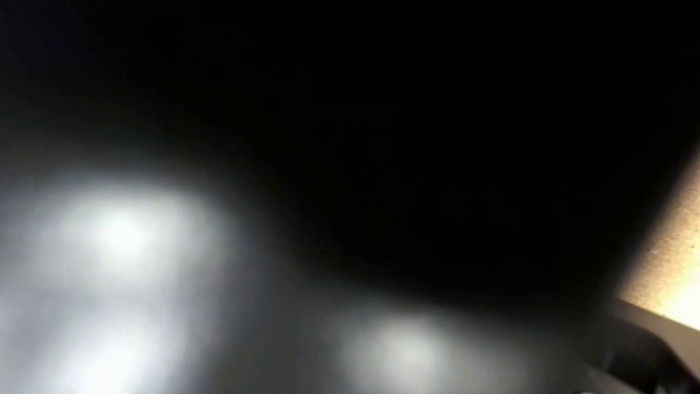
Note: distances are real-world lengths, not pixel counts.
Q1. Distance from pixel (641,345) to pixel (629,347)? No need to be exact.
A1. Approximately 3 mm.

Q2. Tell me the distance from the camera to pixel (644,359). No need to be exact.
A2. Approximately 97 mm.

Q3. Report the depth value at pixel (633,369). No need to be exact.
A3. Approximately 100 mm.

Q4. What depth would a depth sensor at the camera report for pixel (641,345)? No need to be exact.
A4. Approximately 97 mm.

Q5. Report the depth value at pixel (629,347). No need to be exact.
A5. Approximately 99 mm.

